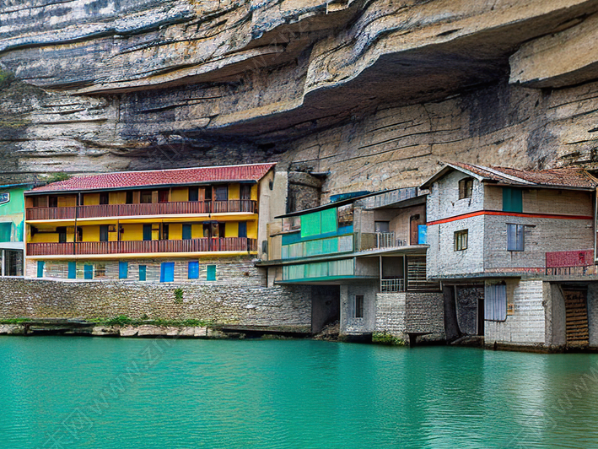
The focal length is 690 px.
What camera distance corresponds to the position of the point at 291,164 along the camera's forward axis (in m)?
56.4

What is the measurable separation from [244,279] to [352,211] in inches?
434

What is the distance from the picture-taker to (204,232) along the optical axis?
50.9 meters

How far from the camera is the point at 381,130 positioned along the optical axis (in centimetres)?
4886

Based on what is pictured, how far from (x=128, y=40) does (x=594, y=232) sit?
138ft

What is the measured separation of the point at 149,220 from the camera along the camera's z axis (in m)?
52.1

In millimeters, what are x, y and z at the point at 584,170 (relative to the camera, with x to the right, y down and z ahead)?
(14535, -2724, 34639)

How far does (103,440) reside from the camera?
12894 mm

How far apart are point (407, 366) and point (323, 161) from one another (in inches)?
1191

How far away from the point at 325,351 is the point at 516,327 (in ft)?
31.3

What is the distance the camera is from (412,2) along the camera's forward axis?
38.7 metres

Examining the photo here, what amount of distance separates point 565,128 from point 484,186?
26.7ft

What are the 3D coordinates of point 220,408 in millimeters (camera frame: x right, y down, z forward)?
(-1863, 4452, 16530)

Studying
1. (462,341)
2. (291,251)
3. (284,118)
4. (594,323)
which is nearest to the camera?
(594,323)

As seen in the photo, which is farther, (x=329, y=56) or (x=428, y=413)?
(x=329, y=56)

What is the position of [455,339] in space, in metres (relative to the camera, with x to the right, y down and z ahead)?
(8.67, 6.40, 37.46)

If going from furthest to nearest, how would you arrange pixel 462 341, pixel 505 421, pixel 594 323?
pixel 462 341
pixel 594 323
pixel 505 421

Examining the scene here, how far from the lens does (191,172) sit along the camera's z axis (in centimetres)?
5158

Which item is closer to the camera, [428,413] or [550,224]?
[428,413]

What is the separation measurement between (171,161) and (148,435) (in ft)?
170

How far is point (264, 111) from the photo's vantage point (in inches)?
2099

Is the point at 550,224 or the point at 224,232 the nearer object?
the point at 550,224

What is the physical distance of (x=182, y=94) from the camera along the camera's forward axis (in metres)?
58.9
